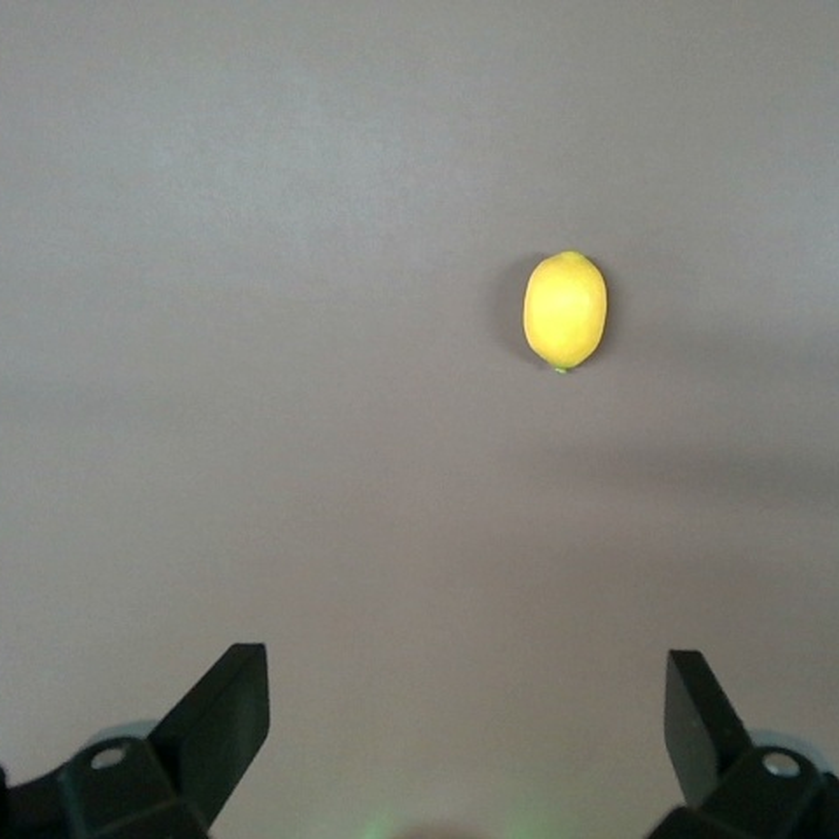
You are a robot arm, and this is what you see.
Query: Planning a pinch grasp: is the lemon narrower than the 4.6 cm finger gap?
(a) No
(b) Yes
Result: a
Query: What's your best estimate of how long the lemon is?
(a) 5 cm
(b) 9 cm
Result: b
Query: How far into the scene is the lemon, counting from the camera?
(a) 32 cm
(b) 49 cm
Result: b
